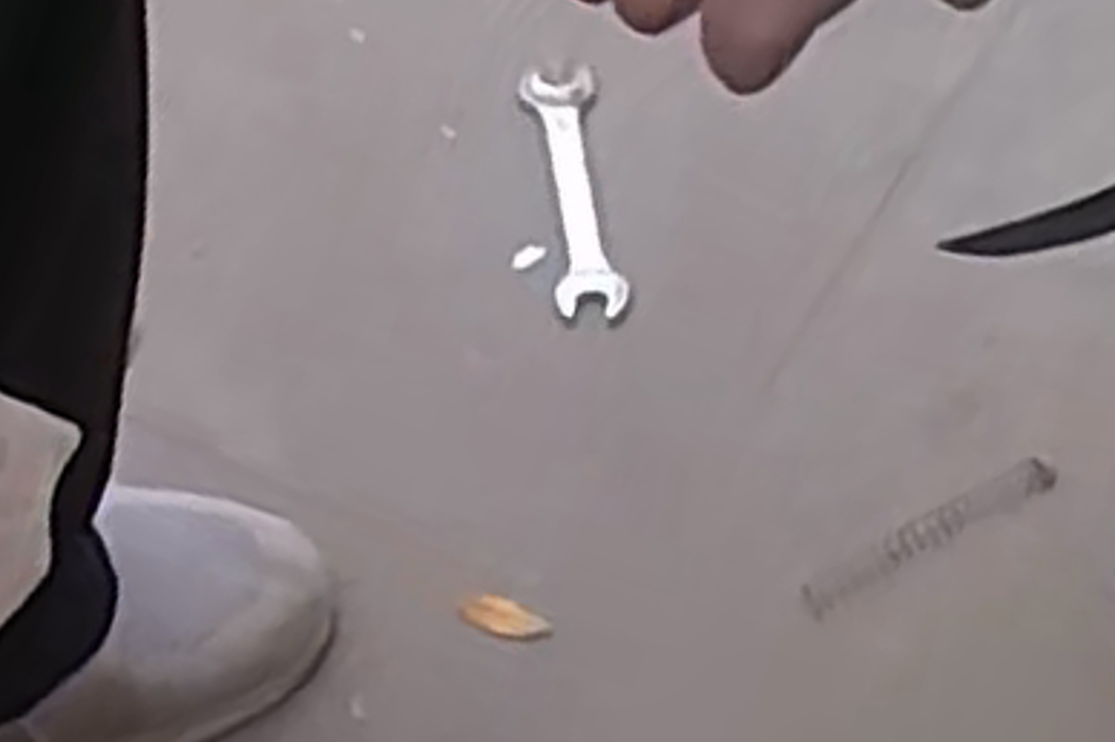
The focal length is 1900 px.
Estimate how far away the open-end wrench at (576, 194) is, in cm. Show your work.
Opposite edges: (560, 69), (603, 321)
Physical size across the line of sight: about 10.0 cm
Size in the image = sqrt((603 - 560)^2 + (321 - 69)^2) = 256 px
Depth = focal length * physical size / size in the image = 1900 * 10.0 / 256 = 74.2 cm
